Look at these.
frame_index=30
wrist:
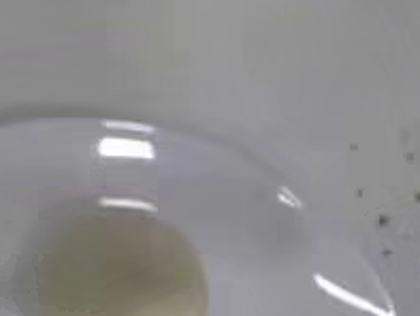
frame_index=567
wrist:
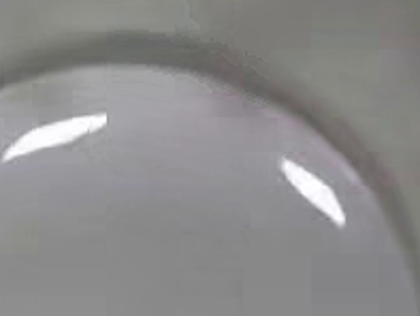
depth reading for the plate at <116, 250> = 37.2 centimeters
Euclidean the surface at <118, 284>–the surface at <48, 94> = 10.4 centimeters
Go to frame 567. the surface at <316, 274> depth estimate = 37.9 centimeters
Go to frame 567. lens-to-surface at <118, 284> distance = 37.1 centimeters
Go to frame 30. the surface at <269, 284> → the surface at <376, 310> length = 6.3 centimeters
